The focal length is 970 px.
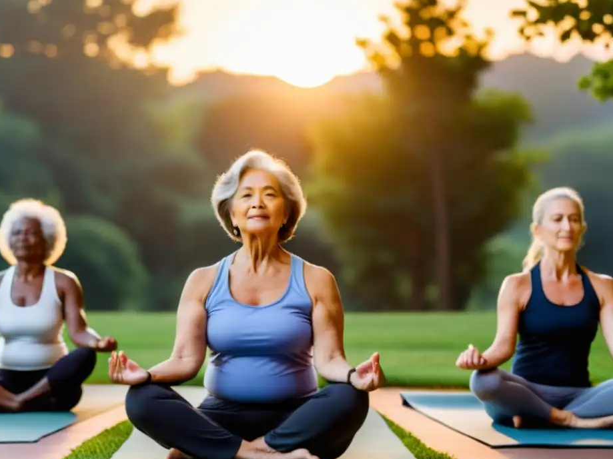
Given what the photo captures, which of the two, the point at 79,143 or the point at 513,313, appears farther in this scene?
the point at 79,143

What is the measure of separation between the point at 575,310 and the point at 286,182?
1.59 meters

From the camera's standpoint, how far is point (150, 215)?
21.8 metres

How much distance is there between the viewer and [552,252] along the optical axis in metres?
4.19

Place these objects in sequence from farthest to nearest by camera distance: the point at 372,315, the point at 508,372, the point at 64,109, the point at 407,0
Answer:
the point at 64,109 > the point at 407,0 > the point at 372,315 > the point at 508,372

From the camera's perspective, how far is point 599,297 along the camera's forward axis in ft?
13.6

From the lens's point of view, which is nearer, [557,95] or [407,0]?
[407,0]

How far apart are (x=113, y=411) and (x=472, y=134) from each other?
13.6 m

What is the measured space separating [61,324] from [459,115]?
13553mm

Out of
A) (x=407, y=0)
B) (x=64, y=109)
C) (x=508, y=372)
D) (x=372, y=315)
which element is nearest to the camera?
(x=508, y=372)

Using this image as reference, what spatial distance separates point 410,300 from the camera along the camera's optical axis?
722 inches

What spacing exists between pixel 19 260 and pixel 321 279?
2.11 m

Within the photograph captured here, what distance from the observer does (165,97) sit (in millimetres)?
21930

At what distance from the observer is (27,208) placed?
472cm

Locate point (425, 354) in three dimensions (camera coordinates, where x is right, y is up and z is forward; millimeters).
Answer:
(1005, -1050, 8191)

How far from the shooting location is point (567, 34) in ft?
21.5

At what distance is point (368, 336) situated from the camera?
9.73m

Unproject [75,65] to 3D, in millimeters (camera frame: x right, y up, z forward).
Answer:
(-4819, 3417, 20351)

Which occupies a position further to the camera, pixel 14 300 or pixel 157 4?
pixel 157 4

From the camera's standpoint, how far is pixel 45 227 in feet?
15.4

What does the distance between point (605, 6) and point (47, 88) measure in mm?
15752

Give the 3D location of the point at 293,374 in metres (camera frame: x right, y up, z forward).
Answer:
(-0.04, -0.47, 3.13)

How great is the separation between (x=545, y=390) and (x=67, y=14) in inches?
712
